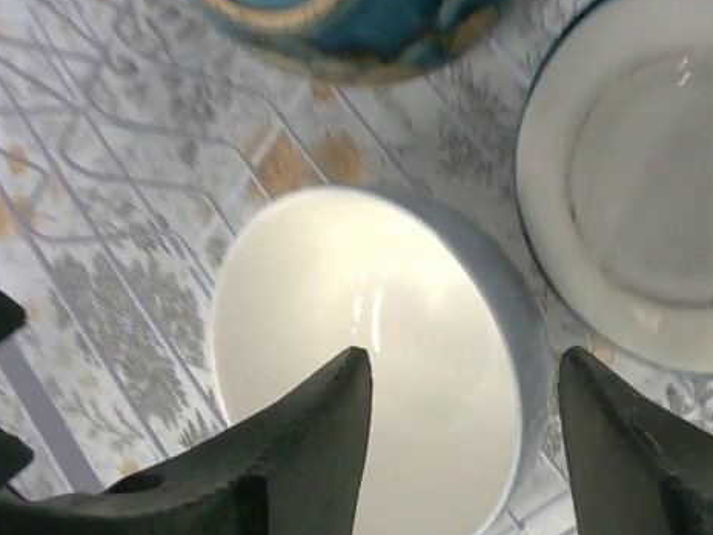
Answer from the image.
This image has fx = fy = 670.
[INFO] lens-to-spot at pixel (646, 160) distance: 13.7 cm
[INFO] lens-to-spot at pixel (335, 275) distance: 21.3 cm
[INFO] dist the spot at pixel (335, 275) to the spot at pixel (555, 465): 12.8 cm
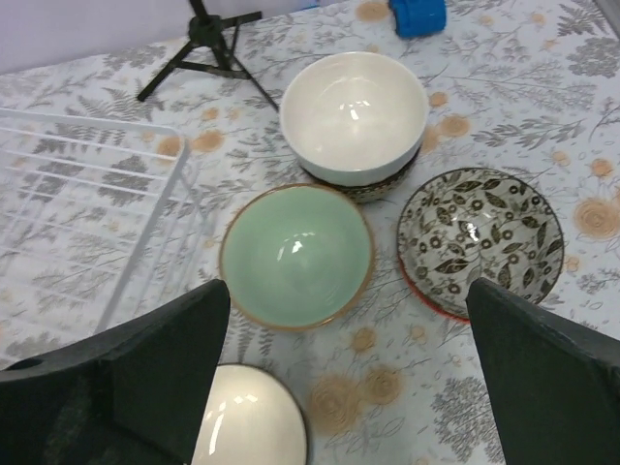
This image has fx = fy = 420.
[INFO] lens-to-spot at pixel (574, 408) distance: 7.5 cm
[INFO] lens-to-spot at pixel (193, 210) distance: 43.0 cm
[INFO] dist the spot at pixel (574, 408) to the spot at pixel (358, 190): 27.3 cm
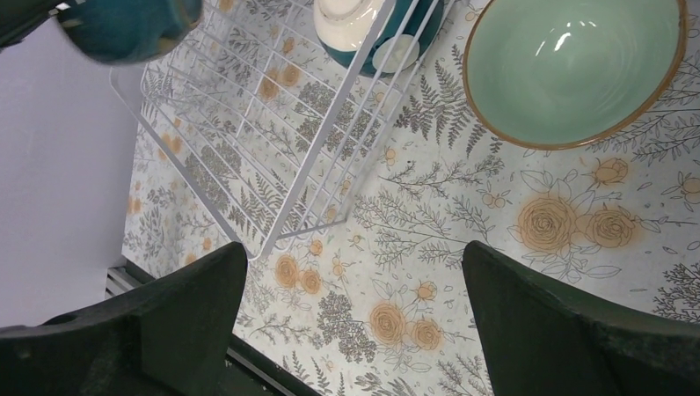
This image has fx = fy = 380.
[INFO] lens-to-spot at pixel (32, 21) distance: 22.8 cm
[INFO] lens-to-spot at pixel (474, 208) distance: 31.8 cm
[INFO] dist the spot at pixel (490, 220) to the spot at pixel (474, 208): 1.7 cm
